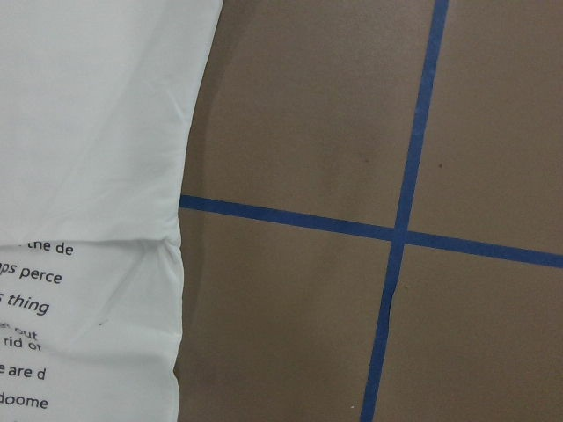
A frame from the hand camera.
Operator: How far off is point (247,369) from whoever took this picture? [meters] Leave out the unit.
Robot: 0.311
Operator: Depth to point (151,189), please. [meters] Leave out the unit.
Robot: 0.299
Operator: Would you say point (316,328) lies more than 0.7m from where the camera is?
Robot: no
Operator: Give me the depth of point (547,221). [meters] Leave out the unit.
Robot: 0.306
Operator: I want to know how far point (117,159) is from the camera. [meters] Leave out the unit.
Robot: 0.301
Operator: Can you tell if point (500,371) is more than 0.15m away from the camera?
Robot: yes
